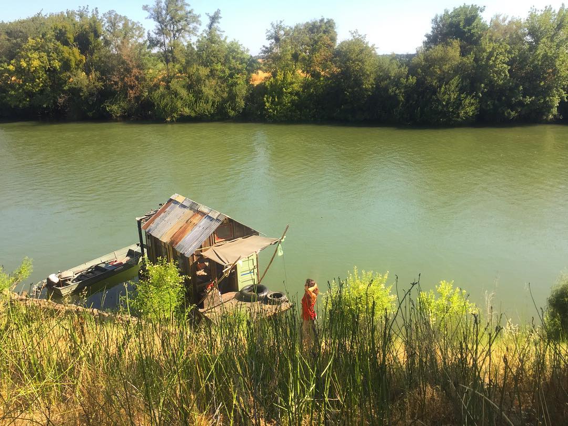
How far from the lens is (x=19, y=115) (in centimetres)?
4180

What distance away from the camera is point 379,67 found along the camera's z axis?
33004 millimetres

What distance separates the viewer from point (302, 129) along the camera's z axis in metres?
32.6

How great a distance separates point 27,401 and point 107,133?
32.7m

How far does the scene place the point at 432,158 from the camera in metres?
23.3

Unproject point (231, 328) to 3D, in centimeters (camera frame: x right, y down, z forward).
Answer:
(-41, 91, 340)

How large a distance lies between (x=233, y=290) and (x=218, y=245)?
106cm

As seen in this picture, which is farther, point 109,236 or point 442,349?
point 109,236

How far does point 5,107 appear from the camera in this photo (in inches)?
1617

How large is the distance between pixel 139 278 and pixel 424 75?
87.8ft

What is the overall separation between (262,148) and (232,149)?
1.87m

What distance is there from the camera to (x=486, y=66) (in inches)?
1132

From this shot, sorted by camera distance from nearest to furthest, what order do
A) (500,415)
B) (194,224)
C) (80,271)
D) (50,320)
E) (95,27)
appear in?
(500,415) → (50,320) → (194,224) → (80,271) → (95,27)

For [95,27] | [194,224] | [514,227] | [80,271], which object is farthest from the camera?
[95,27]

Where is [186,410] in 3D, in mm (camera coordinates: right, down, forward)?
(-632, 1273, 2793)

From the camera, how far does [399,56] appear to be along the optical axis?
112 feet

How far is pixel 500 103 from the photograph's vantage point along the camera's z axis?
2946cm

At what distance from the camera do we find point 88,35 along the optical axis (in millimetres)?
38520

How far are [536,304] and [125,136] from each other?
2874cm

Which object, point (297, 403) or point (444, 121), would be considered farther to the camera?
point (444, 121)

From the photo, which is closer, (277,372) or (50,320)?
(277,372)

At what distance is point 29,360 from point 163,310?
3795 millimetres

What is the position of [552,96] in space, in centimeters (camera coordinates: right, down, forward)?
(1768, -768, 2846)
